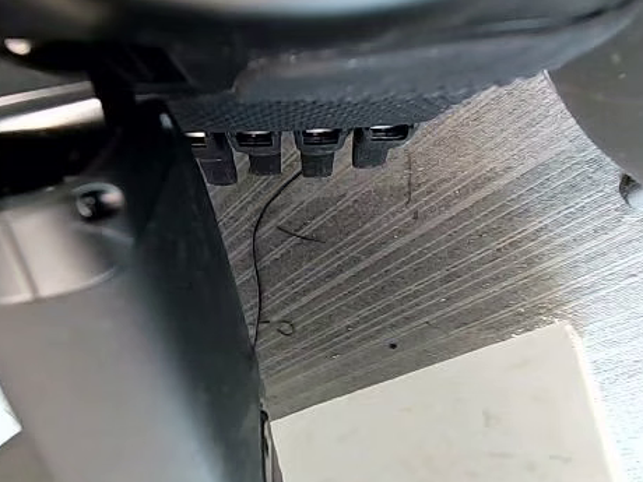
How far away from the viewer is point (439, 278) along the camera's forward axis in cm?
70.1

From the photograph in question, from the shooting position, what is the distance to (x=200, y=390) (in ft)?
0.202

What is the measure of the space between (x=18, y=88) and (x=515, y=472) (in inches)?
25.32

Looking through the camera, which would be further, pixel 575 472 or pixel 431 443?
pixel 431 443

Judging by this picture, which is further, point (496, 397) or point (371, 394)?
point (371, 394)

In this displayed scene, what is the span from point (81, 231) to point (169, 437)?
3.4 centimetres

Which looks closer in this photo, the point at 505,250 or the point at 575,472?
the point at 575,472

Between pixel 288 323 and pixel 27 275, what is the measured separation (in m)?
0.801

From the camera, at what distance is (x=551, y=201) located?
23.68 inches

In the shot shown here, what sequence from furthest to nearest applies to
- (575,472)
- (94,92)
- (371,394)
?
(371,394) > (575,472) > (94,92)

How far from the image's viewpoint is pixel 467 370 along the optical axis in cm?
74.3

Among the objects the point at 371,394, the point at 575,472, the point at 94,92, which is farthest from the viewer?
the point at 371,394

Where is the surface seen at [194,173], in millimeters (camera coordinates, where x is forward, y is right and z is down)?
(66, -20, -11)

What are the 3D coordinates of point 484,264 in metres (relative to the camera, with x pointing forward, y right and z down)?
(0.670, 0.249, 0.037)

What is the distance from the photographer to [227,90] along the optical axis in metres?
0.063

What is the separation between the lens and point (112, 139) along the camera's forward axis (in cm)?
5.2

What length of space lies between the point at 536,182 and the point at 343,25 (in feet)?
2.013

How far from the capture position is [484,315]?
0.712 m

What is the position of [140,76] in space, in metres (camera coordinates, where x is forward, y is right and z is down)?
(0.057, -0.025, -0.023)

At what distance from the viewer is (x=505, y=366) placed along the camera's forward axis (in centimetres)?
70.0

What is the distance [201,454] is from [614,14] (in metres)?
0.082

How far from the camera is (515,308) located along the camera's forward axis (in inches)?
27.25

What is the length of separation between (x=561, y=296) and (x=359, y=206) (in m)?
0.331
